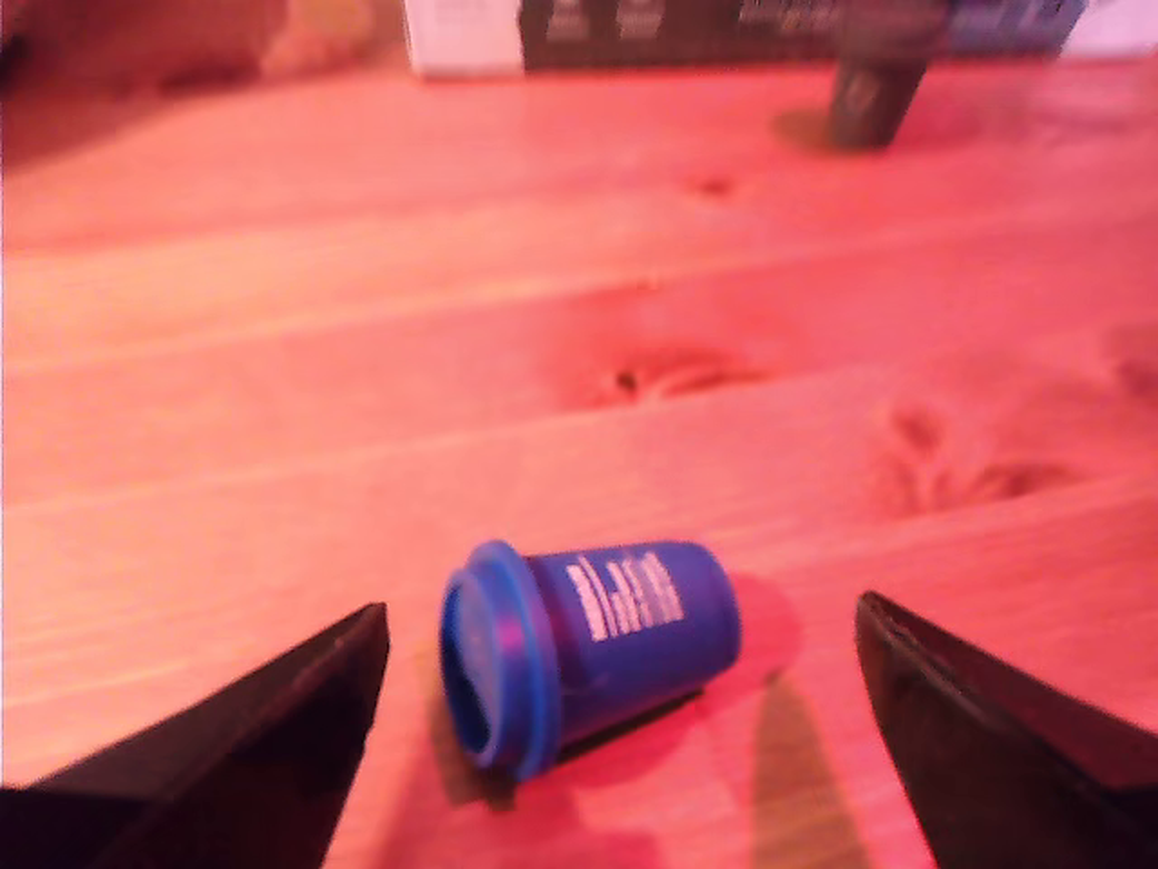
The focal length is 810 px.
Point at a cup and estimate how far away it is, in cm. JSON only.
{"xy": [565, 643], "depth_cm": 11.9}
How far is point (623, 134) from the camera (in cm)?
28.5
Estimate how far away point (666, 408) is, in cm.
19.5
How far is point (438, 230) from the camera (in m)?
0.24
